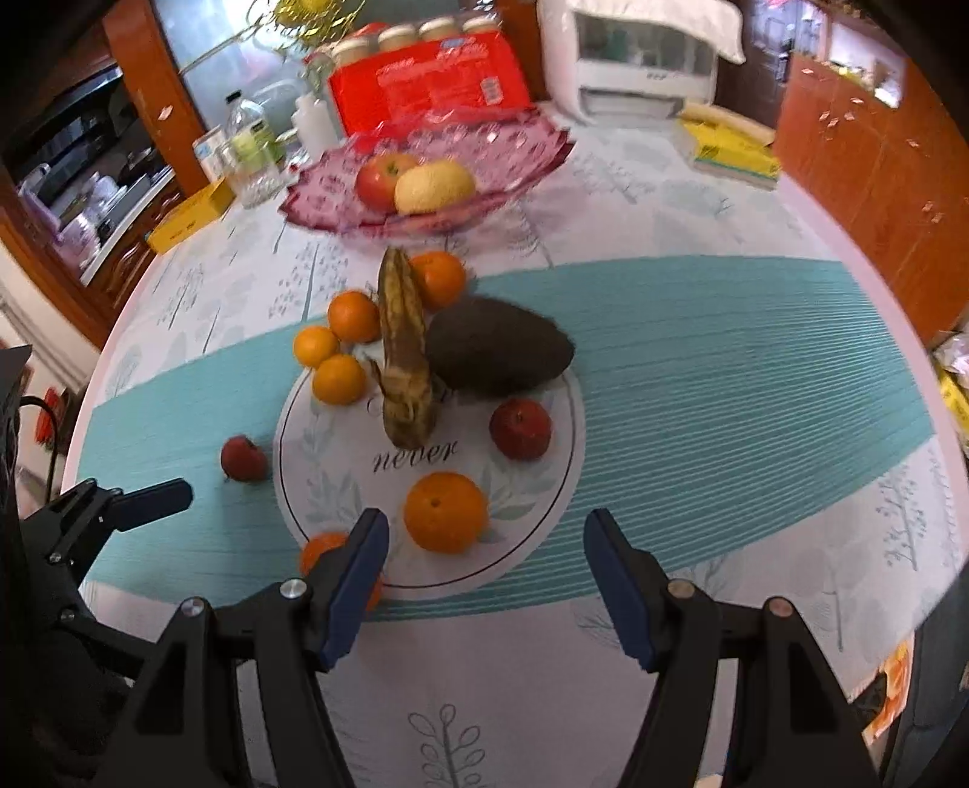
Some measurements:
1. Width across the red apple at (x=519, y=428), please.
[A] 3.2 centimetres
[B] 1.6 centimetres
A
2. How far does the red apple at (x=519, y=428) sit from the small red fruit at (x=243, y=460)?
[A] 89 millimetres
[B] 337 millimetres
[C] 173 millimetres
C
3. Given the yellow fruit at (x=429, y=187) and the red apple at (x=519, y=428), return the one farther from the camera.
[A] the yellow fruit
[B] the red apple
A
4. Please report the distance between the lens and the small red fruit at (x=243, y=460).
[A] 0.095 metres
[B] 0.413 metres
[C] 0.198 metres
C
